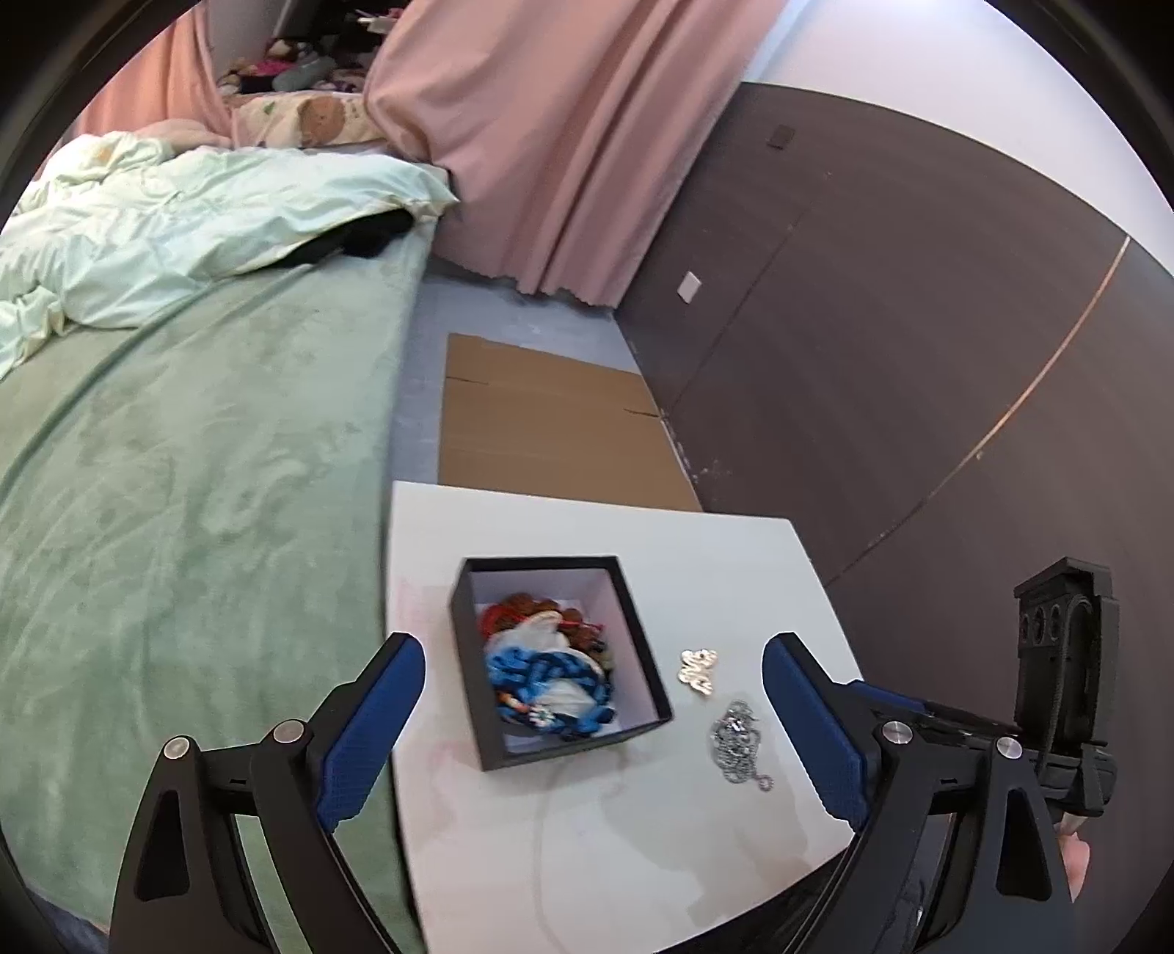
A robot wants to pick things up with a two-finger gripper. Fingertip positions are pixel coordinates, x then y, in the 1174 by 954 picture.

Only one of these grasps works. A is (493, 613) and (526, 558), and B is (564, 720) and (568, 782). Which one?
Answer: B

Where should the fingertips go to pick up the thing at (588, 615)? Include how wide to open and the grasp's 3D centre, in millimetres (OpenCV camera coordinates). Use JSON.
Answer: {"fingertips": [[451, 680], [497, 686]], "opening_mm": 27, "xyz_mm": [-64, 96, 231]}

